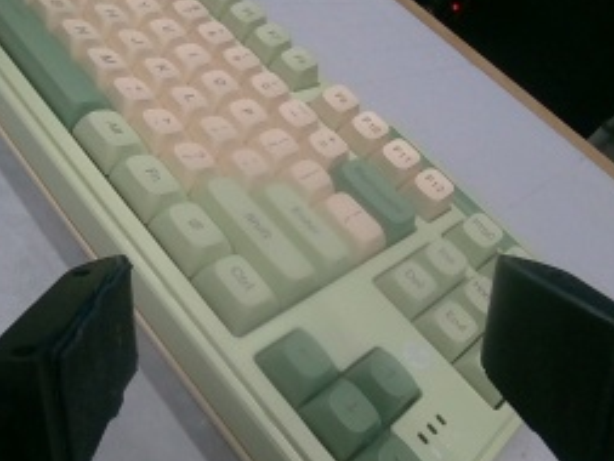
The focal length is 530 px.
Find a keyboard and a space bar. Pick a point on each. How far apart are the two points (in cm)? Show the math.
Keyboard: at (222, 168), depth ≈ 18.7 cm
Space bar: at (40, 54), depth ≈ 18.8 cm
Gap across the image ≈ 7.8 cm
Depth gap = 18.8 - 18.7 = 0.1 cm
Straight-line distance = √(gap across the image² + depth gap²) = √(7.8² + 0.1²) = 7.8 cm
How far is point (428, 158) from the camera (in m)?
0.241
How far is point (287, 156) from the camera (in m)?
0.201
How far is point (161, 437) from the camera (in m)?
0.148
